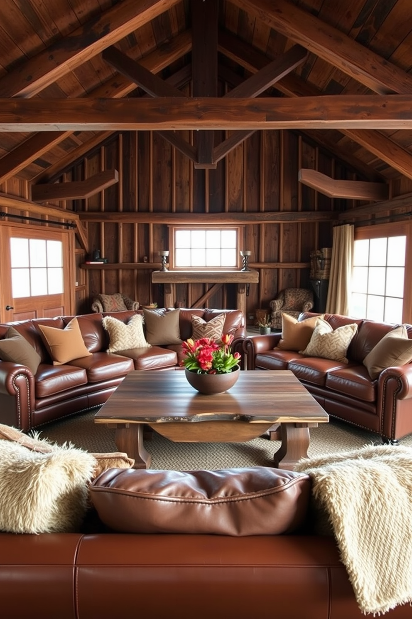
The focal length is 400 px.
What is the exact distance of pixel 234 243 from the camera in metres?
8.00

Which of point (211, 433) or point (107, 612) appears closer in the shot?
point (107, 612)

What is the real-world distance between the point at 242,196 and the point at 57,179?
348cm

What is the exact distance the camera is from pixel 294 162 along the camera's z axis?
7684 millimetres

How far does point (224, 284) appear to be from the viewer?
7.92 m

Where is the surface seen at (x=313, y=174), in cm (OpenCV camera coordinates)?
(153, -192, 564)

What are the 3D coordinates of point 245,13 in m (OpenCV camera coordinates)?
(0.52, -3.85, 5.18)

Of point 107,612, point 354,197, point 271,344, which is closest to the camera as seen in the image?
point 107,612

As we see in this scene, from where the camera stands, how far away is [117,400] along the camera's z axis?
2.88 meters

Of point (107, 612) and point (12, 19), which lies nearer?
point (107, 612)

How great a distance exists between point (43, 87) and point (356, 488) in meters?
4.55

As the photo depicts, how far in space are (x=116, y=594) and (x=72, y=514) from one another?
241 mm

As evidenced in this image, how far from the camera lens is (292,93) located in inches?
225

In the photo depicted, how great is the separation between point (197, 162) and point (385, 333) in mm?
3200

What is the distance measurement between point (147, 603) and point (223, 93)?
8303 millimetres

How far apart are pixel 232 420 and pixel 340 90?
4.63 meters

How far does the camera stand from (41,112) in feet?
11.8

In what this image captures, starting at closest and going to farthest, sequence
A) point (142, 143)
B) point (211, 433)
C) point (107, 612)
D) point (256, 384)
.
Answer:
point (107, 612) < point (211, 433) < point (256, 384) < point (142, 143)

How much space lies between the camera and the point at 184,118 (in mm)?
3744

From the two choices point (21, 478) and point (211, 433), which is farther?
point (211, 433)

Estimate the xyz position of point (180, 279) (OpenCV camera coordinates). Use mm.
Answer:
(-470, -538, 7184)

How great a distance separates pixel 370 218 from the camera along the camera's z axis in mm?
6473

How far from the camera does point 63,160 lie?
673cm
